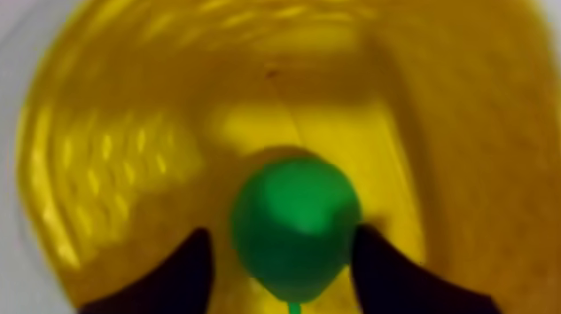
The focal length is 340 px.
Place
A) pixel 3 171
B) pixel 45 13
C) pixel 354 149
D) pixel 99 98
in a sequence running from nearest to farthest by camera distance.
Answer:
pixel 99 98 < pixel 354 149 < pixel 45 13 < pixel 3 171

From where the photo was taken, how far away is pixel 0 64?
0.843 ft

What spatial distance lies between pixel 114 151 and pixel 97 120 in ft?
0.063

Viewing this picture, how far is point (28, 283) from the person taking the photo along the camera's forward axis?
0.274 m

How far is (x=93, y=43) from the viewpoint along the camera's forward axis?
126 millimetres

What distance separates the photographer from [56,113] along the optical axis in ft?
0.431

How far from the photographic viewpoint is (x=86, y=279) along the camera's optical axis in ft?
0.436

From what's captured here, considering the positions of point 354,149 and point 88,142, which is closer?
point 88,142

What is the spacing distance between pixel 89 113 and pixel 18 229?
235 mm

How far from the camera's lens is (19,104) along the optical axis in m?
0.254

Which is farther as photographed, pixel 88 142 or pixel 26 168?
pixel 88 142

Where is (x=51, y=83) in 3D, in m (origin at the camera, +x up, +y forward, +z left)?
(0.032, 0.123, 0.099)

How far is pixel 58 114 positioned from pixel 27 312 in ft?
1.011

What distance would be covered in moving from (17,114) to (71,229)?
210 mm

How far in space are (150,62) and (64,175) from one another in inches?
2.68

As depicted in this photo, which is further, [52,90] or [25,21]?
[25,21]

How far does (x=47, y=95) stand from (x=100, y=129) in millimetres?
34

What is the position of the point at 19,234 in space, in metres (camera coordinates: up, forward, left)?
(-0.078, 0.269, 0.266)

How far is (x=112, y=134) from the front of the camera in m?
0.159

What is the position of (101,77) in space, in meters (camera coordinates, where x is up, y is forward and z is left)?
(0.037, 0.140, 0.082)

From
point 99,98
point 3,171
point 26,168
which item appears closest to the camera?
point 26,168

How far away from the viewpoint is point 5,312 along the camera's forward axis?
0.297 meters

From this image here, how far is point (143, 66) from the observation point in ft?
0.498
